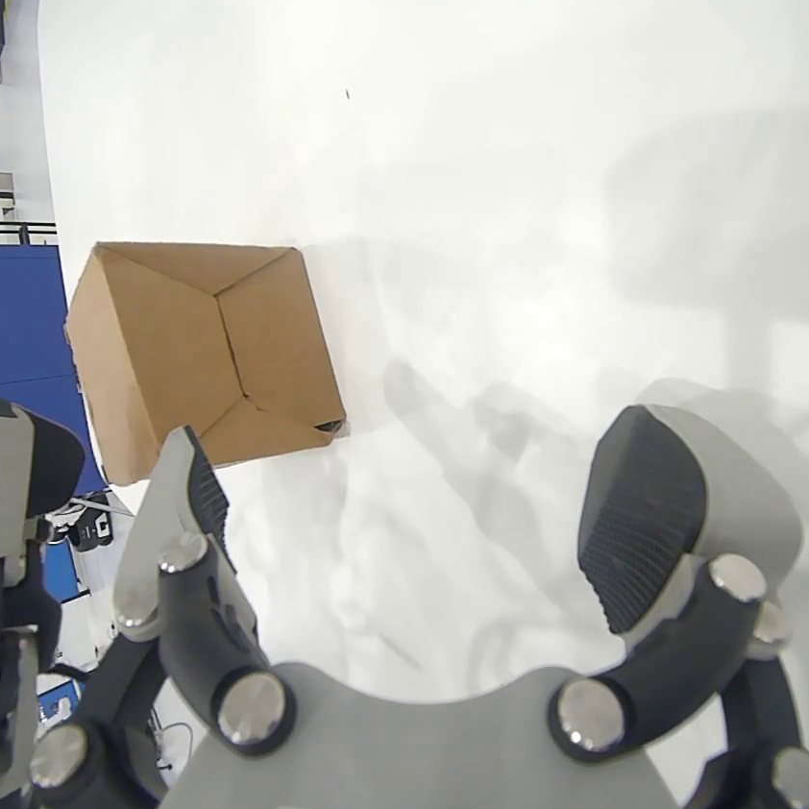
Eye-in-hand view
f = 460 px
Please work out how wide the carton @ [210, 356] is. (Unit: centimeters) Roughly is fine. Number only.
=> 10
